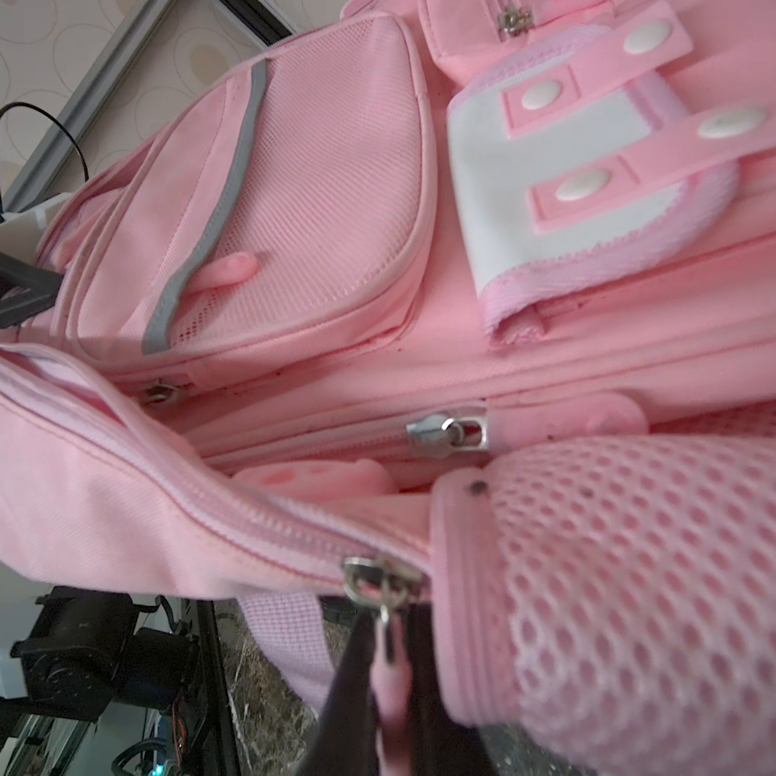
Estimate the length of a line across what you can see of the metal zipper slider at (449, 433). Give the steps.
Actual size ~ 2.0 cm
Endpoints: (409, 440), (487, 427)
Size in the image = sqrt((487 - 409)**2 + (440 - 427)**2) = 79 px
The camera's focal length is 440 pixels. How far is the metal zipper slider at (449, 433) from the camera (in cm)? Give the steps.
Depth = focal length * actual size / size in the image = 440 * 2.0 / 79 = 11.1 cm
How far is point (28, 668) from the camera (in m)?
0.357
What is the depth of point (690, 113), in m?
0.108
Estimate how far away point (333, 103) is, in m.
0.197
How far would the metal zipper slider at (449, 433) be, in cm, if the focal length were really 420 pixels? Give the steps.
Depth = focal length * actual size / size in the image = 420 * 2.0 / 79 = 10.6 cm
